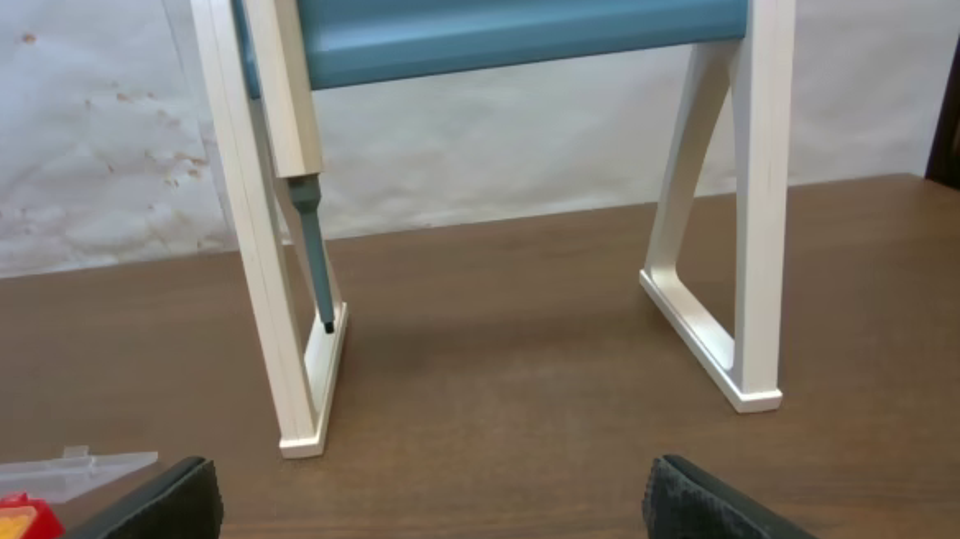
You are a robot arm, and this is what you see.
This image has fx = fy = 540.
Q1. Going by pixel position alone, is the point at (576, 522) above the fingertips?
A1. No.

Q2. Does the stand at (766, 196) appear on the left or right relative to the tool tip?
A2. My answer: right.

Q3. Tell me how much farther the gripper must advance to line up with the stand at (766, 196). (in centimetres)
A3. Looks like 21.3 cm.

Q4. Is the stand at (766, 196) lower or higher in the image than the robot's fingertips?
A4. In the image, the stand at (766, 196) appears higher than the robot's fingertips.

